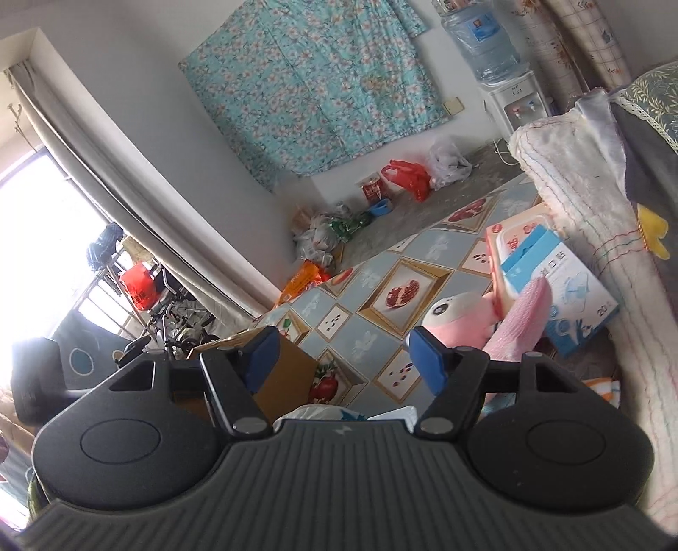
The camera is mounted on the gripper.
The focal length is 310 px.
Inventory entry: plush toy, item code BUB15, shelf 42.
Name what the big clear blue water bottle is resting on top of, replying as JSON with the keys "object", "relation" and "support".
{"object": "water bottle", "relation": "on", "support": "white dispenser"}

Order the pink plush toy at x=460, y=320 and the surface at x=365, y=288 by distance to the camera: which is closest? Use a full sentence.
Measured from the camera, the closer of the pink plush toy at x=460, y=320 and the surface at x=365, y=288 is the pink plush toy at x=460, y=320.

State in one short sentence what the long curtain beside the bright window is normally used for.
It is normally used to block light and give privacy.

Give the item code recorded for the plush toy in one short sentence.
The item code for the plush toy is BUB15.

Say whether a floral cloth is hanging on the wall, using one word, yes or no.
Yes

